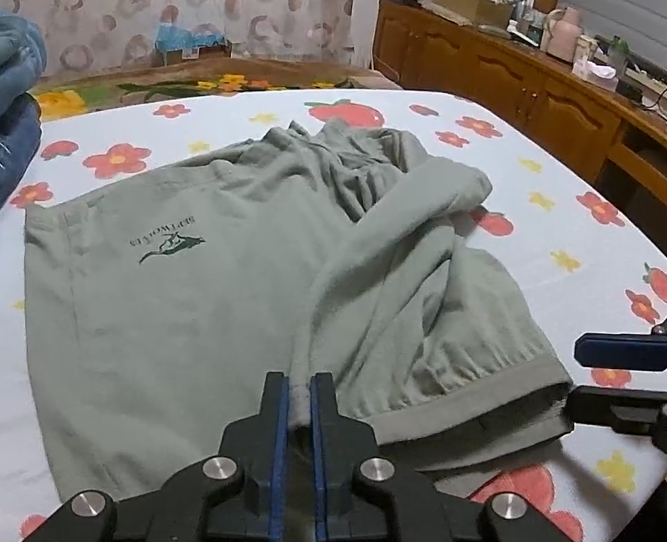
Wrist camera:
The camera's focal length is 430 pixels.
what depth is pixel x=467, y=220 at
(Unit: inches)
11.5 inches
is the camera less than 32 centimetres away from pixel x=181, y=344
Yes
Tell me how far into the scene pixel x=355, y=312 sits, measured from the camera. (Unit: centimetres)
18.8 centimetres
